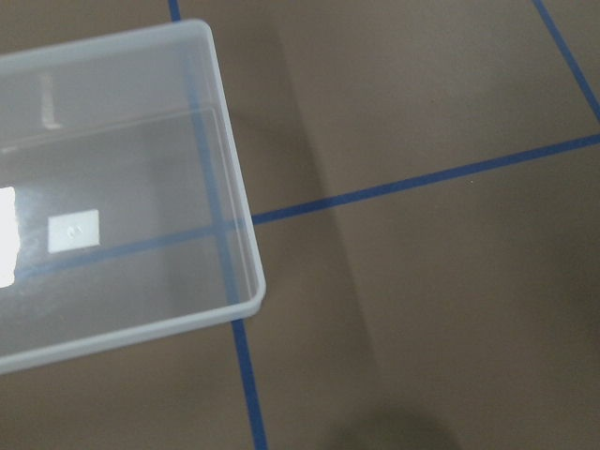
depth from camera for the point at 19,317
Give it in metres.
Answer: That's 0.366 metres.
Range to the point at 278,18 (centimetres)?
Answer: The point at 278,18 sits about 47.7 centimetres away.
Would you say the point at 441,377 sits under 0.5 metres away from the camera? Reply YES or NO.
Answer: YES.
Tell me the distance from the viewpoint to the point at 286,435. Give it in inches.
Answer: Close to 13.4 inches.
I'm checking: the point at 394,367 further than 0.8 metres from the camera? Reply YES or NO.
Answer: NO.
